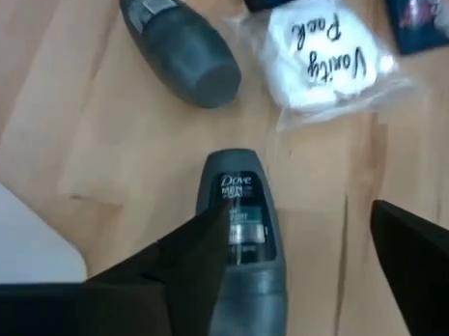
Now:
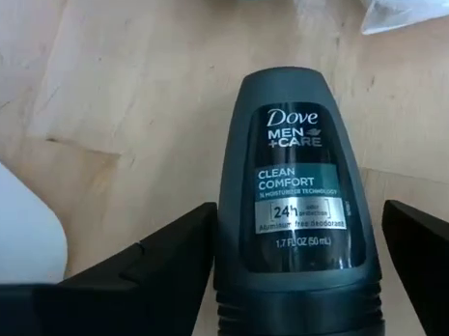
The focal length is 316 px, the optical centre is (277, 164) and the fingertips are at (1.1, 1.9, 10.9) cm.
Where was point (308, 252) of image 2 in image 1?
[246, 254]
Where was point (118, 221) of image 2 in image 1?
[122, 250]
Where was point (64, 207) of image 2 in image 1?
[83, 243]
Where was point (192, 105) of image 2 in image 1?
[171, 173]
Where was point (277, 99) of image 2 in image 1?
[228, 169]
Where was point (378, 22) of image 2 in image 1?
[289, 122]
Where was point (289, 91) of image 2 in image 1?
[235, 164]
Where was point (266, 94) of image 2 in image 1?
[222, 166]
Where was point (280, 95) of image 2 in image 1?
[230, 166]
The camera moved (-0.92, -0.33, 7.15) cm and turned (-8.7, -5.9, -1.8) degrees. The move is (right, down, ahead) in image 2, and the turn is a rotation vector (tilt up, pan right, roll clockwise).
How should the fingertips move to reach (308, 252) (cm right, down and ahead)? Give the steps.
Same point in image 1: (246, 254)
Lens distortion: small
Without the rotation = (246, 254) rotated by (8.7, 5.9, 1.8) degrees = (277, 203)
Parallax in y = 203 - 252 = -49 px
Pixels from centre = 203 - 164 = 39 px
Depth = (focal length * move down - pixels from centre * move ahead) / parallax = (316 * (-0.33) - 39 * 7.15) / (-49) = (-104.28 - 278.85) / (-49) = -383.13 / (-49) = 7.8 cm
Right of the camera = (x - centre x) * depth / focal length = (308 - 277) * 7.8 / 316 = 0.8 cm
Down from the camera = (y - centre y) * depth / focal length = (252 - 164) * 7.8 / 316 = 2.2 cm
From the fingertips = (right, down, depth) - fingertips = (0.8, 2.2, 7.8) - (1.1, 1.9, 10.9) = (-0.3, 0.3, -3.1) cm
Between the fingers? maybe
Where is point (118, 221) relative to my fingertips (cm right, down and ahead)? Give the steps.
Same point in image 1: (122, 250)
Lens distortion: small
Without the rotation = (122, 250) rotated by (8.7, 5.9, 1.8) degrees = (162, 194)
Parallax in x = 162 - 118 = 44 px
Pixels from centre = 162 - 277 = -115 px
Depth = (focal length * move right - pixels from centre * move ahead) / parallax = (316 * (-0.92) - (-115) * 7.15) / 44 = (-290.72 - (-822.25)) / 44 = 531.53 / 44 = 12.1 cm
Right of the camera = (x - centre x) * depth / focal length = (118 - 277) * 12.1 / 316 = -6.1 cm
Down from the camera = (y - centre y) * depth / focal length = (221 - 164) * 12.1 / 316 = 2.2 cm
From the fingertips = (right, down, depth) - fingertips = (-6.1, 2.2, 12.1) - (1.1, 1.9, 10.9) = (-7.2, 0.3, 1.2) cm
Between the fingers? no
